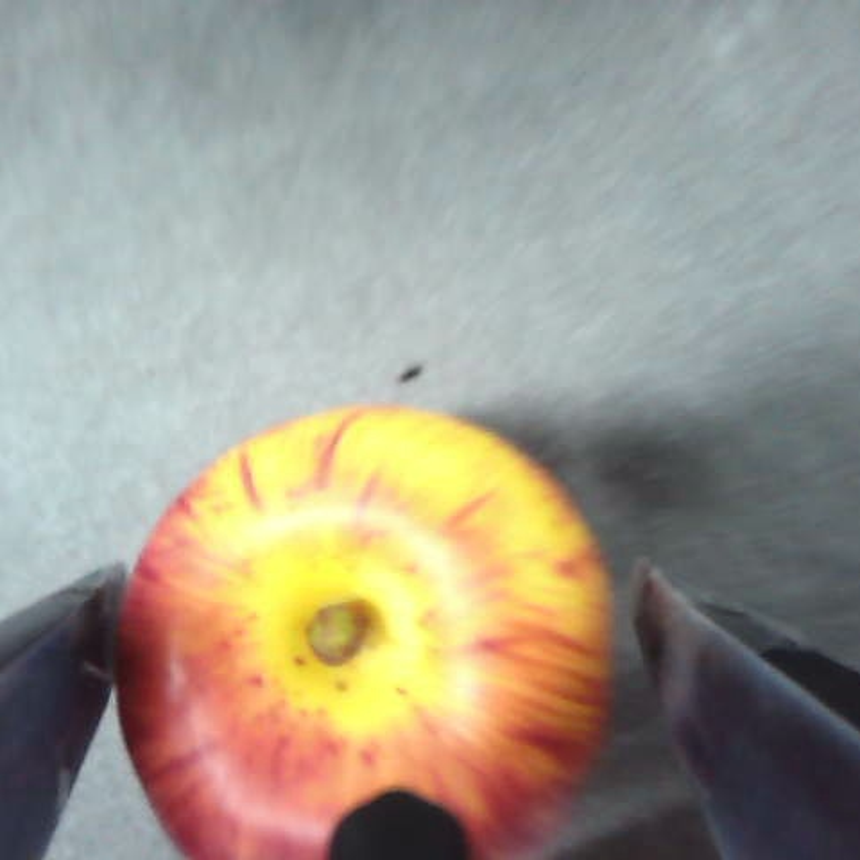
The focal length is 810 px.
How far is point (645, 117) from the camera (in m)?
0.17
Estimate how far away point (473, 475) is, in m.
0.10
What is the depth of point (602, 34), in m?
0.17
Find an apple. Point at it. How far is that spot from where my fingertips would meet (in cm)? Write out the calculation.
Where the fingertips would meet: pixel (384, 583), depth ≈ 13.4 cm
Apple: pixel (361, 635), depth ≈ 9.7 cm
Ahead = object depth - fingertip depth = 9.7 - 13.4 = -3.7 cm
Right of the fingertips ≈ -0.3 cm
Down from the fingertips ≈ -0.1 cm
Straight-line distance = √(ahead² + right² + down²) = √((-3.7)² + (-0.3)² + (-0.1)²) = 3.7 cm
